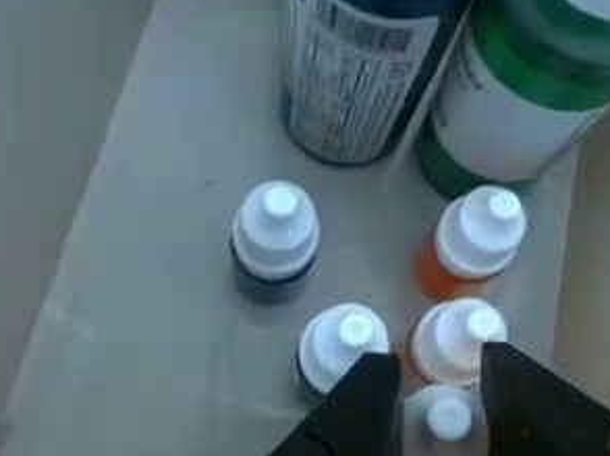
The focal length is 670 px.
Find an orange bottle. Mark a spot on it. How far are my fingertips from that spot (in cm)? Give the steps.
Where the fingertips would meet: at (440, 368), depth ≈ 10.9 cm
Orange bottle: at (476, 239), depth ≈ 13.3 cm
Ahead = object depth - fingertip depth = 13.3 - 10.9 = 2.4 cm
Right of the fingertips ≈ 0.9 cm
Down from the fingertips ≈ -2.1 cm
Straight-line distance = √(ahead² + right² + down²) = √(2.4² + 0.9² + (-2.1)²) = 3.3 cm
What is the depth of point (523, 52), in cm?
11.8
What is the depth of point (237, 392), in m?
0.159
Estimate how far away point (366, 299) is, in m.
0.170
